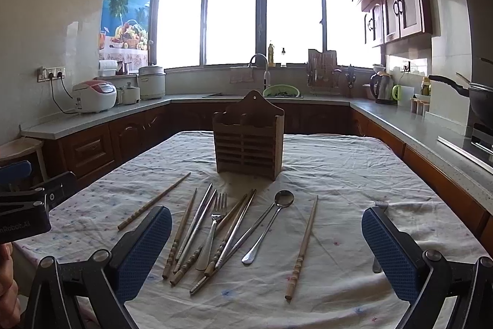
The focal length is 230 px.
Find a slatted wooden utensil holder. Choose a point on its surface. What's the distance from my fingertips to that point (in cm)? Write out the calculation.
Where the fingertips would meet: pixel (268, 204), depth ≈ 12.9 cm
Slatted wooden utensil holder: pixel (250, 128), depth ≈ 47.4 cm
Ahead = object depth - fingertip depth = 47.4 - 12.9 = 34.5 cm
Right of the fingertips ≈ -3.5 cm
Down from the fingertips ≈ -6.3 cm
Distance = √(ahead² + right² + down²) = √(34.5² + (-3.5)² + (-6.3)²) = 35.2 cm
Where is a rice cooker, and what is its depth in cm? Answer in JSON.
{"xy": [151, 77], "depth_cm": 176.8}
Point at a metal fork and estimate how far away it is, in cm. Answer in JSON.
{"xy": [219, 211], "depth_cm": 36.5}
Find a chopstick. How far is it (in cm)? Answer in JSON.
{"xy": [137, 213], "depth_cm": 33.1}
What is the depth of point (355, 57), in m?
2.129
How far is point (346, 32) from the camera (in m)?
2.089
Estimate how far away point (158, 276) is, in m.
0.215
